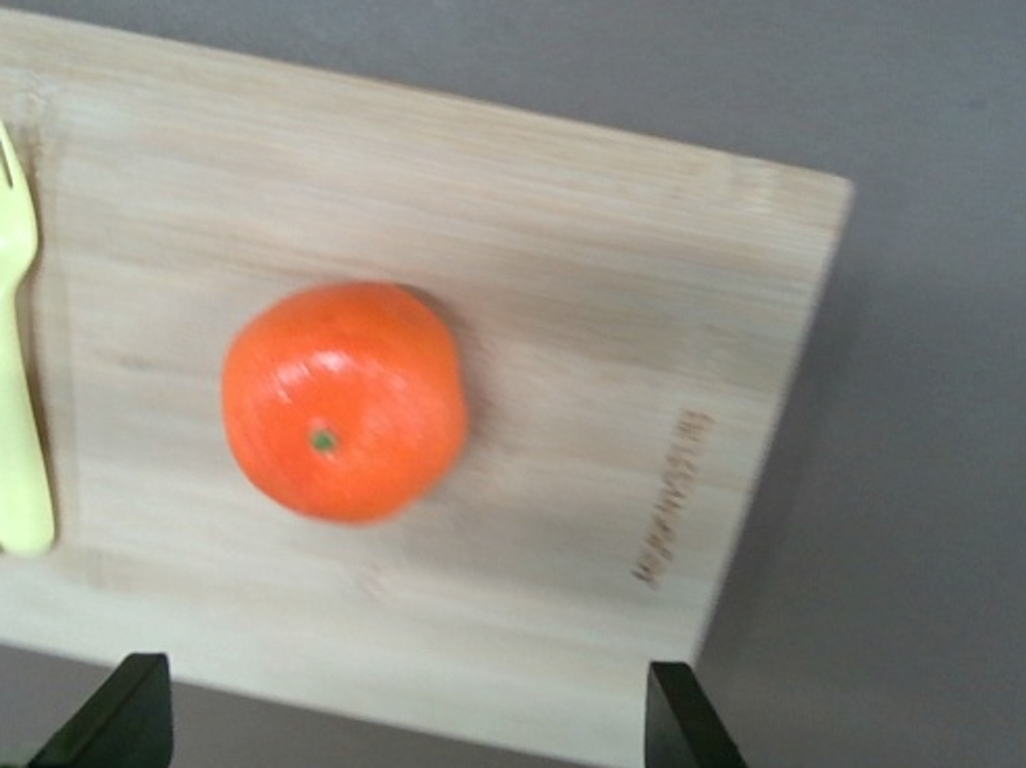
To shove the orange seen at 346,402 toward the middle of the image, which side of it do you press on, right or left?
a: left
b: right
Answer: a: left
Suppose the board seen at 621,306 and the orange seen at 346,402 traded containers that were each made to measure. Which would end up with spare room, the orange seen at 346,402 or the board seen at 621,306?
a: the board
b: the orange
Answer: b: the orange
